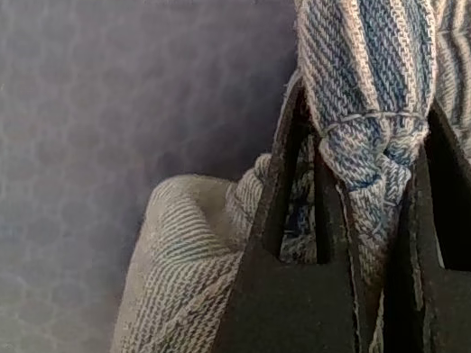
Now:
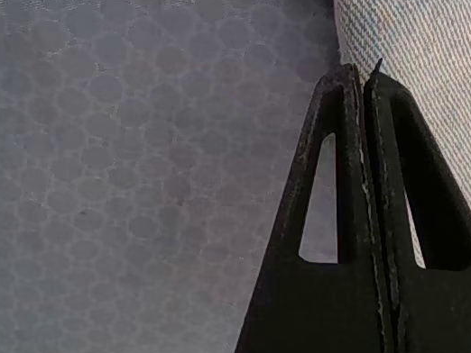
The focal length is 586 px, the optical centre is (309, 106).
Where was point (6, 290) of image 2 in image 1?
out of view
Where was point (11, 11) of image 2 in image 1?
out of view
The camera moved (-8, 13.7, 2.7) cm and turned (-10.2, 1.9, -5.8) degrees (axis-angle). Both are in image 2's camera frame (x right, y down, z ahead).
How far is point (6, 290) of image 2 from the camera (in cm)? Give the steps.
Match in image 1: out of view, so can't triangulate
Depth by eye: about 15.6 cm
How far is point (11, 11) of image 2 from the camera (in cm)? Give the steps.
Match in image 1: out of view, so can't triangulate
Depth by eye: about 12.7 cm
